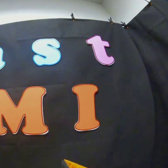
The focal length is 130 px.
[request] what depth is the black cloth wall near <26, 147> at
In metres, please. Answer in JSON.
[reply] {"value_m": 0.637}
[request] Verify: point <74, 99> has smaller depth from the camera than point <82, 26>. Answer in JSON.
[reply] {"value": true}
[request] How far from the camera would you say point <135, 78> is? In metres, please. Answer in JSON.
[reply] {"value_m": 0.996}
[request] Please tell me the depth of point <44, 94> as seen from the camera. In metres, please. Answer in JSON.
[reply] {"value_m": 0.763}
